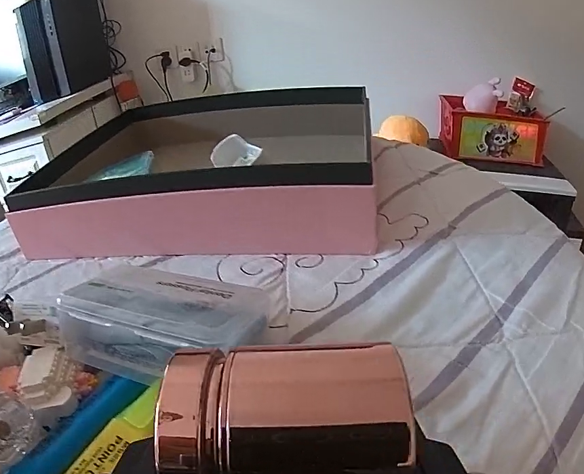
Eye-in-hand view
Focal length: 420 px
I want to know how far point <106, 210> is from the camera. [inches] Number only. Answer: 10.6
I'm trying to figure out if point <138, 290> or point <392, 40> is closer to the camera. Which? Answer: point <138, 290>
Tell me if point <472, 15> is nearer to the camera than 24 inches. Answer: No
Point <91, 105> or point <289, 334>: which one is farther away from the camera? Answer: point <91, 105>
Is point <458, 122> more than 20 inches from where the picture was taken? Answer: Yes
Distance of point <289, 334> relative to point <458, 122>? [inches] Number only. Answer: 45.8
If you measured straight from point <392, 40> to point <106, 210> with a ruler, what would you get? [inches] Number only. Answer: 50.1
